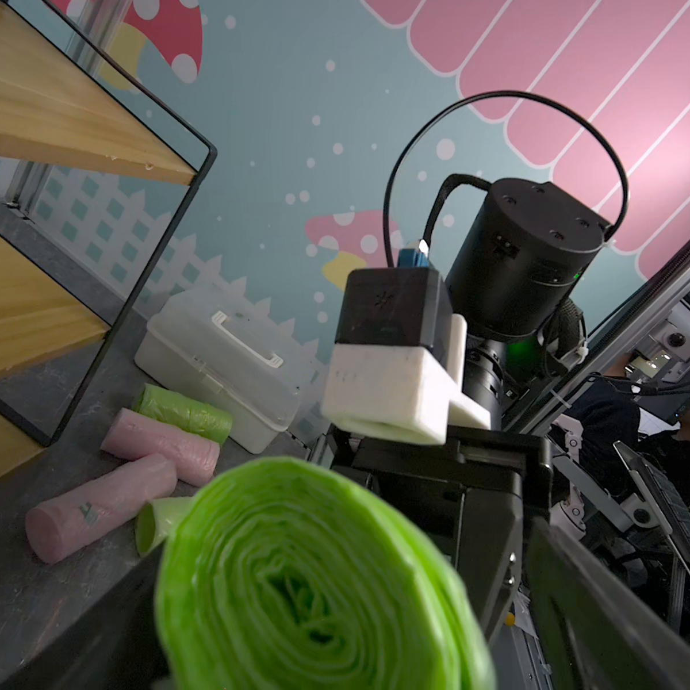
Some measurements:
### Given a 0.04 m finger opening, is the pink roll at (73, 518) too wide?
yes

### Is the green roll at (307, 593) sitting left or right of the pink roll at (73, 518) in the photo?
right

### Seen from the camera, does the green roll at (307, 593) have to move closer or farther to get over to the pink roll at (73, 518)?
farther

